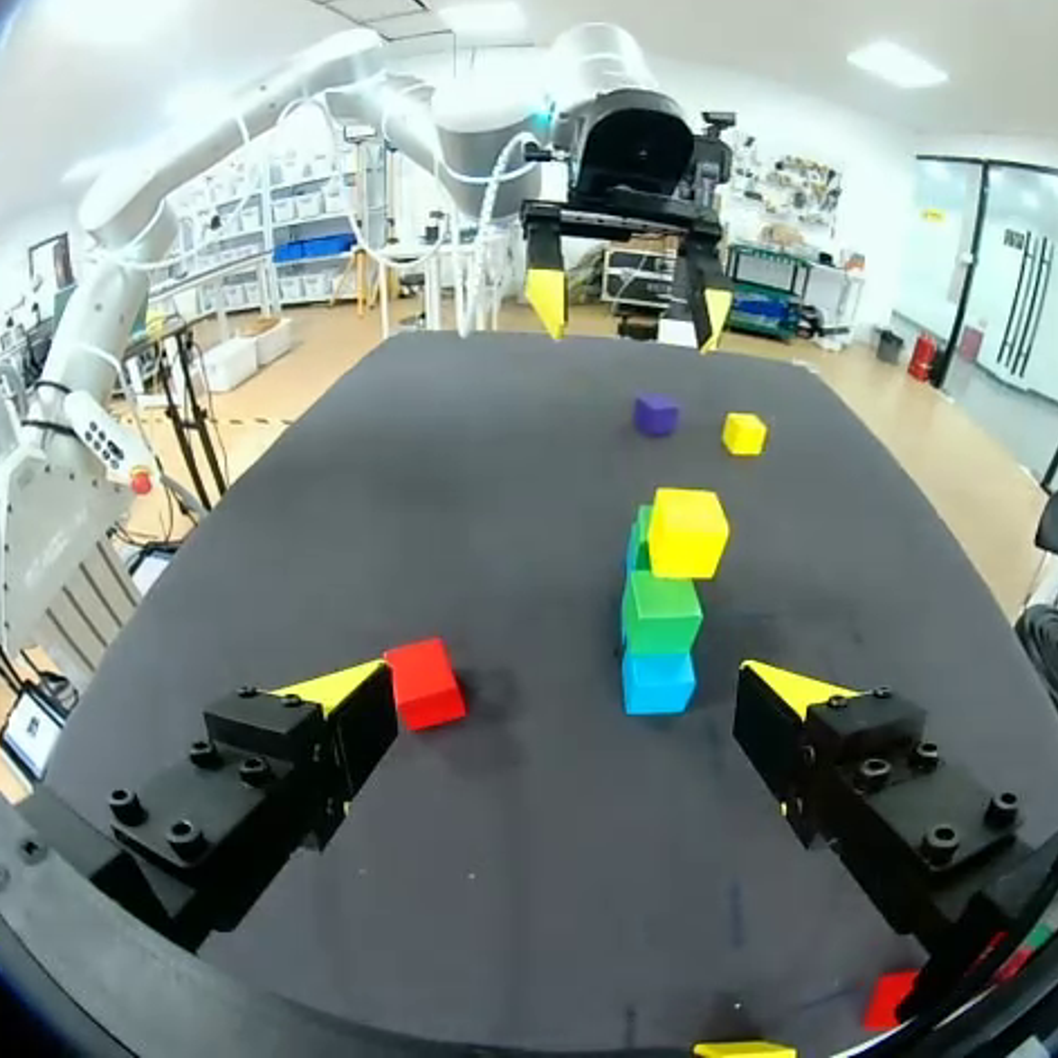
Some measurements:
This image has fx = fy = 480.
Suppose the red cube at (425, 686) leans over sideways onto the purple cube at (654, 412). Which side of the red cube at (425, 686) should be propped, right or left, camera's view?
right
Suppose a robot drags the yellow cube at (690, 531) a little to the left. Relative to the image, is that toward the centre or away from the centre?
toward the centre
Would a robot that believes the blue cube at (661, 681) is further right than the red cube at (425, 686) in this view be mistaken?
no
Pulled directly away from the camera, would the yellow cube at (690, 531) lead the way ahead of the purple cube at (654, 412)?
no
